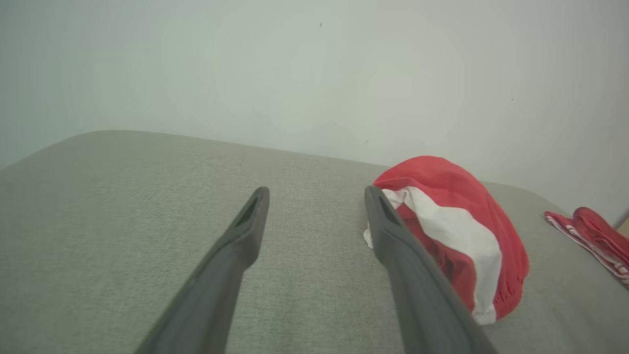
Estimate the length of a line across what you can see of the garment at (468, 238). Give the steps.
Actual size ≈ 17.7 cm
Edge pixels: (409, 159), (518, 303)
Apparent size = √((518 − 409)² + (303 − 159)²) = 181 px
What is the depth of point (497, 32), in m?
0.561
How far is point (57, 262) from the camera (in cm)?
18.2
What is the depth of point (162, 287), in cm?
18.5
